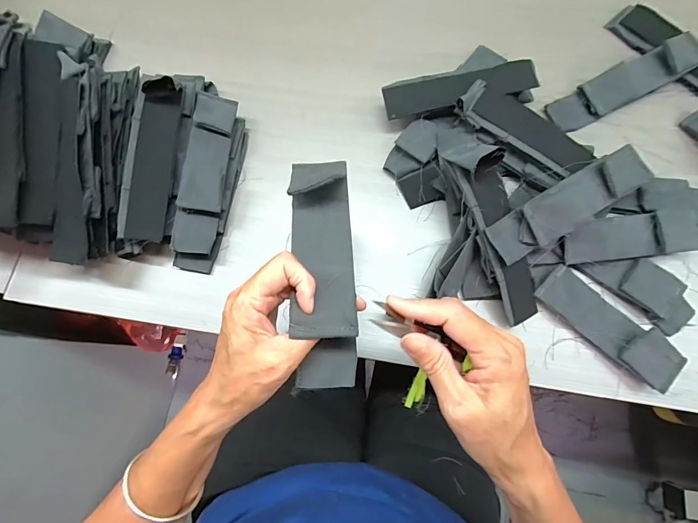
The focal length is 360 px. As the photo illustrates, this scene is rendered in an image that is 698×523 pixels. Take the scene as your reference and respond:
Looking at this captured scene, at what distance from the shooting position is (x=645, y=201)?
16.09 inches

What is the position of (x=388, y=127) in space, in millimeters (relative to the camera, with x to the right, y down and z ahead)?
(51, -172, 463)

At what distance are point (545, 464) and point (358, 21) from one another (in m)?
0.656

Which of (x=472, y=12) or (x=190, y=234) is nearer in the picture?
(x=190, y=234)

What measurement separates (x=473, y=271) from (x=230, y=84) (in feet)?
1.345

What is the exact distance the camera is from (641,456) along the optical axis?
1005mm

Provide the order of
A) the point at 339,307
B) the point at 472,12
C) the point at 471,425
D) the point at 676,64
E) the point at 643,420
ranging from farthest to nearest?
1. the point at 643,420
2. the point at 472,12
3. the point at 676,64
4. the point at 339,307
5. the point at 471,425

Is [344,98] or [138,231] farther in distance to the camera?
[344,98]

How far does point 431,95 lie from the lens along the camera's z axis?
17.14 inches

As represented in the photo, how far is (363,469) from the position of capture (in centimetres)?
38.4

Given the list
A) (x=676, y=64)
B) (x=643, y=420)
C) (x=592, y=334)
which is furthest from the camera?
(x=643, y=420)

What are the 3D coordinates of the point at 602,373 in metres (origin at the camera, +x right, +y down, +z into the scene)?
(0.264, 0.117, 0.375)

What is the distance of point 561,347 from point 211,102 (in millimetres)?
486

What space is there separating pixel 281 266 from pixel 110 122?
319 millimetres

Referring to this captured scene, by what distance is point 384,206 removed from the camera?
43.9 cm

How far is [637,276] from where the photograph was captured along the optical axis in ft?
1.277

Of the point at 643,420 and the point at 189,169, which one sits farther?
the point at 643,420

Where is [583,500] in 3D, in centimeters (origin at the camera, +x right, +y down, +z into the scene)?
(65.0, 66.4, 99.9)

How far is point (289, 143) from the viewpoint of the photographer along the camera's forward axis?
0.464m

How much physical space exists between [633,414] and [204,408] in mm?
1231

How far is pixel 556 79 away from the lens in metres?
0.480

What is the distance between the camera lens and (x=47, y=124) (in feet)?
1.224

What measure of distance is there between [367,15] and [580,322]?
0.566 metres
